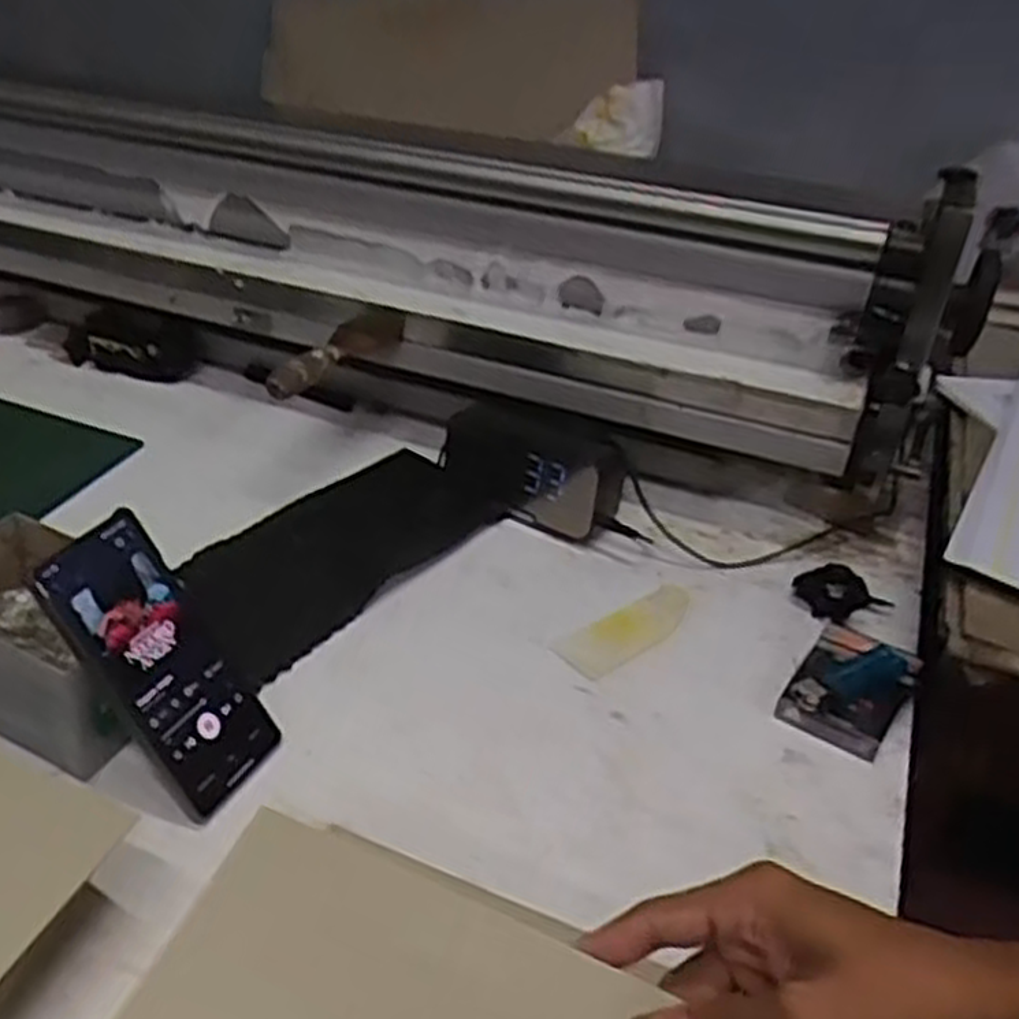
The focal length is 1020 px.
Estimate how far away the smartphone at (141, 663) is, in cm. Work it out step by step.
Edge pixels: (71, 540), (242, 786)
Physical size parallel to the image plane ≈ 16.7 cm
Apparent size = sqrt((242 - 71)^2 + (786 - 540)^2) = 300 px
Depth = focal length * physical size / apparent size = 1020 * 16.7 / 300 = 56.8 cm
